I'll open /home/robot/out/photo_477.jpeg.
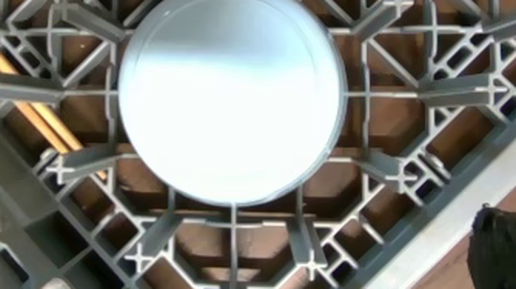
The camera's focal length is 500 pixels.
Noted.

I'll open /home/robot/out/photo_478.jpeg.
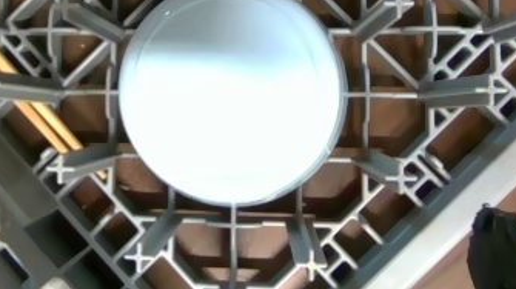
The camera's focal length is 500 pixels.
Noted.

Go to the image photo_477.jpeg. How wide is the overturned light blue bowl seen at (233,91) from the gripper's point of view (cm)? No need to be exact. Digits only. 10
